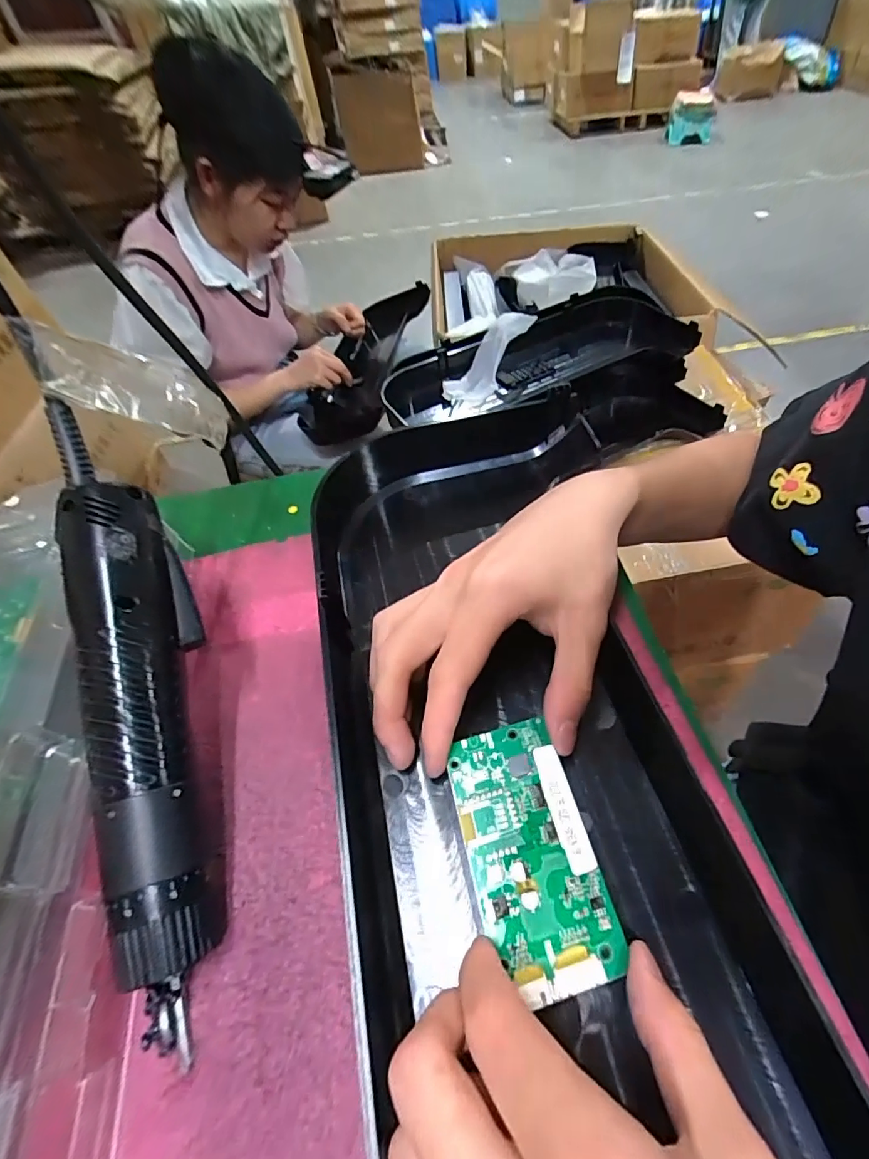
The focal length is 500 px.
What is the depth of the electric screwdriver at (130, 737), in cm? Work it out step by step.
Edges: (115, 483), (189, 1065)
Physical span across the line of sight ~ 23.5 cm
Apparent span = sqrt((189 - 115)**2 + (1065 - 483)**2) = 587 px
Depth = focal length * physical span / apparent span = 500 * 23.5 / 587 = 20.0 cm
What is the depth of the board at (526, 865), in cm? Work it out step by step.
Edges: (480, 733), (577, 996)
Physical span across the line of sight ~ 11.1 cm
Apparent span = sqrt((577 - 480)**2 + (996 - 733)**2) = 280 px
Depth = focal length * physical span / apparent span = 500 * 11.1 / 280 = 19.8 cm
